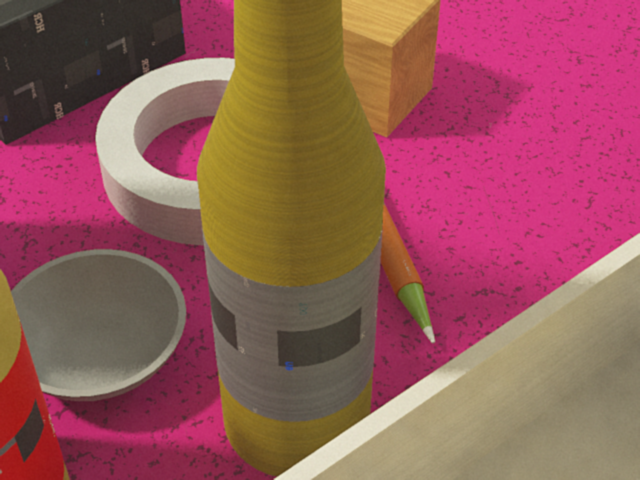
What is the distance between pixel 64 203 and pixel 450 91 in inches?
8.41

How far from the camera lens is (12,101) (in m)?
0.54

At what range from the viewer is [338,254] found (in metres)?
0.34

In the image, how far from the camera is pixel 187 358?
18.31 inches

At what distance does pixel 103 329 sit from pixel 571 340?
19.8 cm

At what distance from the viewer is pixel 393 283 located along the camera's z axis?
0.48m

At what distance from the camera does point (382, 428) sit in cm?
35.3

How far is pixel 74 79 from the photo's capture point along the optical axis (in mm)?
564

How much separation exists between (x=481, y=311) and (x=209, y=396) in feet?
0.41

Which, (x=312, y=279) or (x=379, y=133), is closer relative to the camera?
(x=312, y=279)

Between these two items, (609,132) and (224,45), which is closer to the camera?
(609,132)

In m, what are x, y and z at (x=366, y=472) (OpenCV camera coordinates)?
(0.016, 0.078, 0.364)

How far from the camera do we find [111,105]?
1.781 ft

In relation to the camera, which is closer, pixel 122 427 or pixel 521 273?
pixel 122 427

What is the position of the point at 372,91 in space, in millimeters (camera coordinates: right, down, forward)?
(26, -75, 546)

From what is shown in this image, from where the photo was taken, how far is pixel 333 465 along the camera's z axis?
0.34m

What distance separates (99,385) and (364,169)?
0.18 meters
